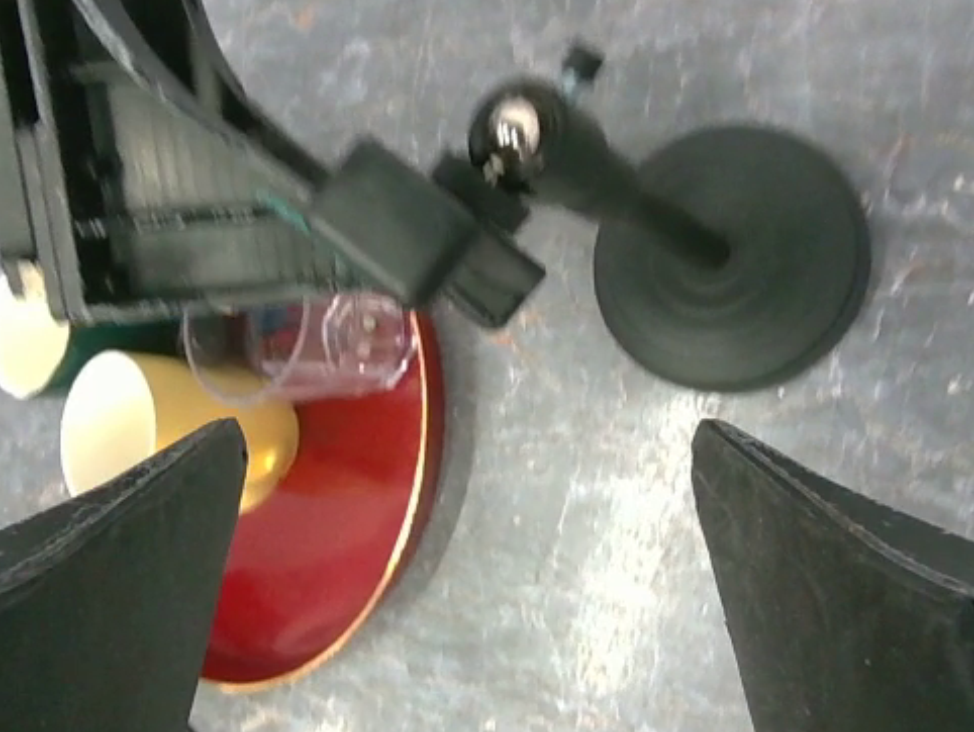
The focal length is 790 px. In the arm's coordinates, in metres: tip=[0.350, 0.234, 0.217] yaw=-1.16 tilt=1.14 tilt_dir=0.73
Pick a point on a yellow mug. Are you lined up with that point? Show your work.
Yellow mug: at (132, 403)
Where the gripper would land if lowered straight down: (752, 453)
Offset right in the image ≈ -0.261 m
Offset up in the image ≈ 0.025 m
Image right, in the arm's axes = (cos(yaw), sin(yaw)) = (cos(-1.16), sin(-1.16)) = (0.399, -0.917)
Image up, in the arm's axes = (-sin(yaw), cos(yaw)) = (0.917, 0.399)
Move = offset right × image right + offset up × image up = -0.261 × (0.399, -0.917) + 0.025 × (0.917, 0.399) = (-0.081, 0.249) m
New position = tip + move = (0.350, 0.234) + (-0.081, 0.249) = (0.269, 0.483) m
Length of the move = √((-0.081)² + 0.249²) = 0.262 m
Lined up (within 0.02 m)? 0.262 ≥ 0.02, so no
